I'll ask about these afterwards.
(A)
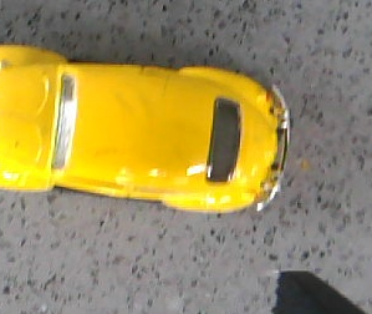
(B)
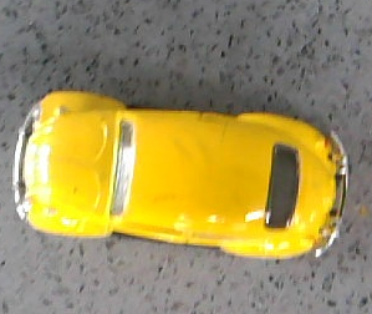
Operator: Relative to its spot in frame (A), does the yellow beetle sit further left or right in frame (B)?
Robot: Right
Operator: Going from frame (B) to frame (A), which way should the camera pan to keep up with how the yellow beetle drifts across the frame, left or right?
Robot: Left
